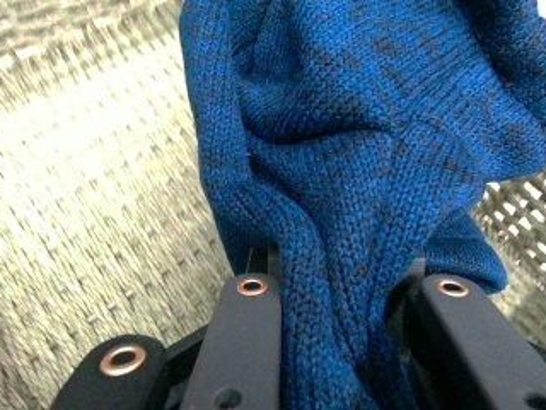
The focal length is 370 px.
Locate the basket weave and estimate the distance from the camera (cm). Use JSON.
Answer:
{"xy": [63, 212], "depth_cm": 22.8}

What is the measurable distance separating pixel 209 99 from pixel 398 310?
0.223 feet

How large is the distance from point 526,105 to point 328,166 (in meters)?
0.056

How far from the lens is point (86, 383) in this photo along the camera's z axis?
0.054m

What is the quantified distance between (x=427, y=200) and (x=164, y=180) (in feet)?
0.613

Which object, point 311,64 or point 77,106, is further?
point 77,106

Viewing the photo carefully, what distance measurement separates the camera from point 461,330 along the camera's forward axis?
0.058m

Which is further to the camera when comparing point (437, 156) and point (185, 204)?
point (185, 204)

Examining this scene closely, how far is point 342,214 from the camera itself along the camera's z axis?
0.080m

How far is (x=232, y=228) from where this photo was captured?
0.094m

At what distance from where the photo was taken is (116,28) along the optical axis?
0.286 metres

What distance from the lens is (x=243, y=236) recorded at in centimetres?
9.3

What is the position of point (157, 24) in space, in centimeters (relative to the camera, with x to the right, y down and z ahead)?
(-8.8, -13.8, 28.9)

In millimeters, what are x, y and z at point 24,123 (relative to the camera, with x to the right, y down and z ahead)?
(-162, -53, 252)

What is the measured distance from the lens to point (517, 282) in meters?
0.210

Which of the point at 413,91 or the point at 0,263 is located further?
the point at 0,263

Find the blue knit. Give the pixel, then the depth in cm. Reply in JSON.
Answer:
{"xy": [379, 128], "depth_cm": 8.7}

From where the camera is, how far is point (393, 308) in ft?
0.251
